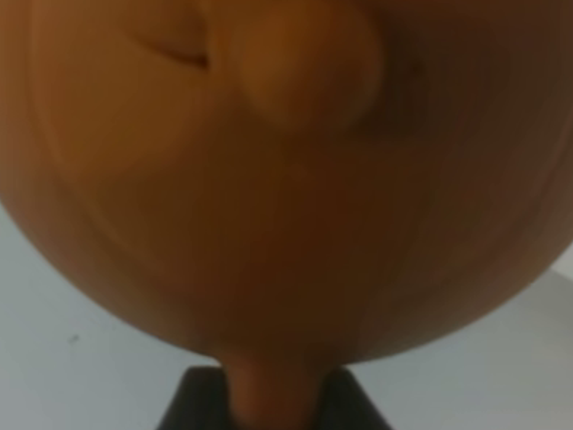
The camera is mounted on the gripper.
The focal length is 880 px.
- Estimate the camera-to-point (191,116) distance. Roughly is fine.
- Approximately 88 millimetres.
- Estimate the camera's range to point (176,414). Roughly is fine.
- Approximately 93 millimetres.
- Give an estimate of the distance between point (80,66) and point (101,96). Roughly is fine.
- Approximately 4 millimetres.
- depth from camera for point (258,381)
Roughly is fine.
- Approximately 99 millimetres.
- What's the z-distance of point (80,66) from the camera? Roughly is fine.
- Approximately 89 millimetres.
